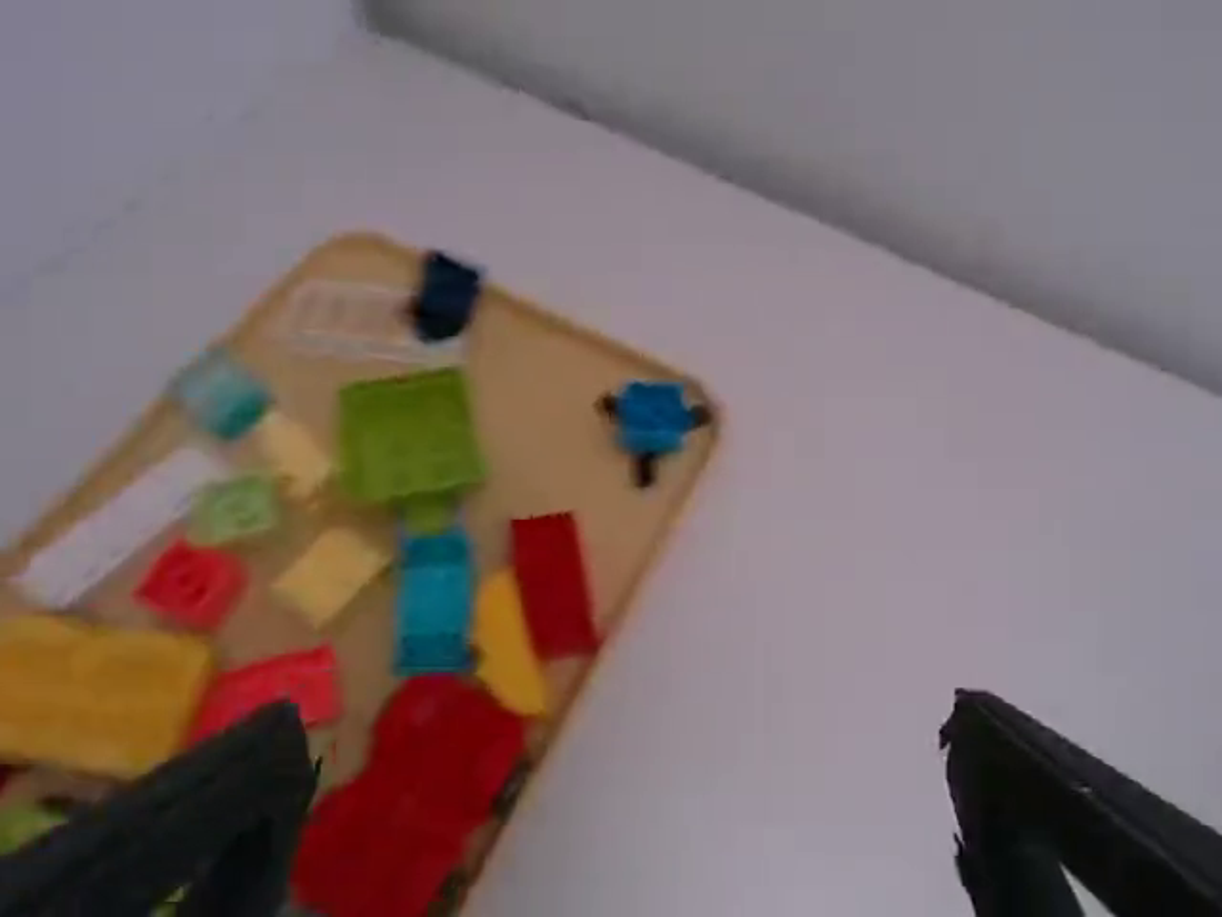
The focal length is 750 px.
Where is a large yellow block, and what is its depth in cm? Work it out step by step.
Location: (96, 688)
Endpoints: (88, 772), (110, 624)
Span in the image = √((110 - 88)² + (772 - 624)²) = 150 px
Real span ≈ 5.9 cm
Distance from the camera = focal length · real span / span in the image = 750 · 5.9 / 150 = 29.5 cm
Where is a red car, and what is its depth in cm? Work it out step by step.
Location: (413, 795)
Endpoints: (359, 774), (469, 847)
Span in the image = √((469 - 359)² + (847 - 774)²) = 132 px
Real span ≈ 5.1 cm
Distance from the camera = focal length · real span / span in the image = 750 · 5.1 / 132 = 29.0 cm
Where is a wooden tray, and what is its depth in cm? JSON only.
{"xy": [671, 491], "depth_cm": 38.7}
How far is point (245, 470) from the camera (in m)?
0.38
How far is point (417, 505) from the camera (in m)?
0.35
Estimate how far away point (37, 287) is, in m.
0.43
